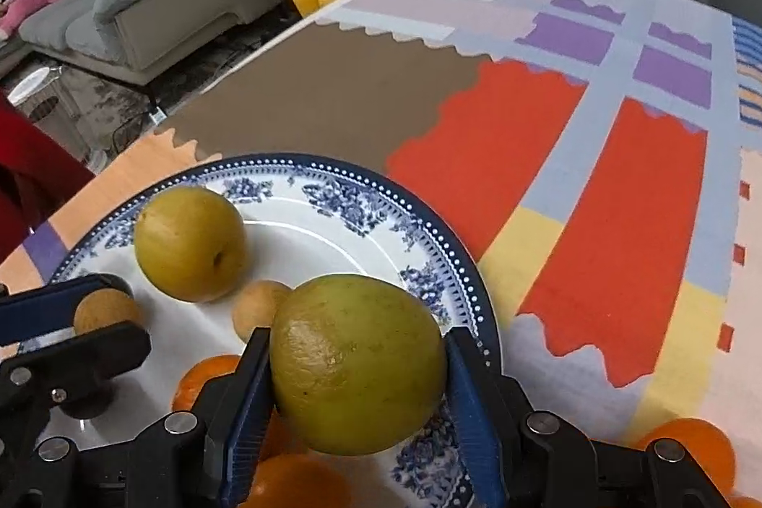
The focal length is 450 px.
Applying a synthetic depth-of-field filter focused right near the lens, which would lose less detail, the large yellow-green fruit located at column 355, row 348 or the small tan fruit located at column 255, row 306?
the large yellow-green fruit
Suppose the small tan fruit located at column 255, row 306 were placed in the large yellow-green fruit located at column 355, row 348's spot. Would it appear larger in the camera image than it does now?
yes
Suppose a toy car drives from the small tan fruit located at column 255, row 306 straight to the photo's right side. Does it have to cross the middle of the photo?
yes
